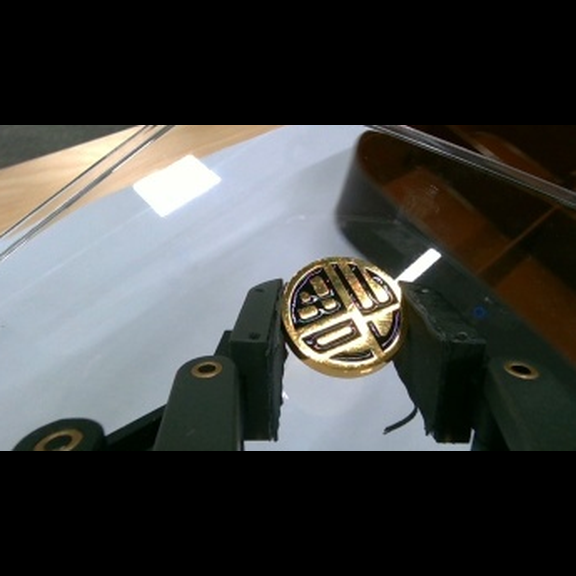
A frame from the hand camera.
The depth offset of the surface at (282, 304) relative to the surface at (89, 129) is -124.8cm.
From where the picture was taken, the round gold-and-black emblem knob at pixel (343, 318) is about 9.2cm away.
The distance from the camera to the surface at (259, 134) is 34.9cm.
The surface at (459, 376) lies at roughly 7.2cm from the camera.
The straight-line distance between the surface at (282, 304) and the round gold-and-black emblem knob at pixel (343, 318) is 1.6cm.
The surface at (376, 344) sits 8.7cm from the camera.
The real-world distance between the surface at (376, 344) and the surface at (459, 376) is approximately 2.1cm.
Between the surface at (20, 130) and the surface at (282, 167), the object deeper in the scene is the surface at (20, 130).
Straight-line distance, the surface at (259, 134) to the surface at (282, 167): 5.4cm.
